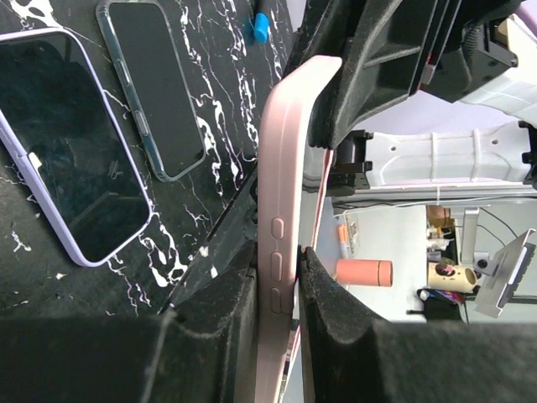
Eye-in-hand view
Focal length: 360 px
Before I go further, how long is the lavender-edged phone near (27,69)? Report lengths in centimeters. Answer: 15.1cm
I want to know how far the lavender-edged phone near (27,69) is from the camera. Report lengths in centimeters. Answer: 21.2cm
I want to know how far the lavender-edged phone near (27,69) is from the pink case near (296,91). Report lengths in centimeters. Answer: 20.3cm
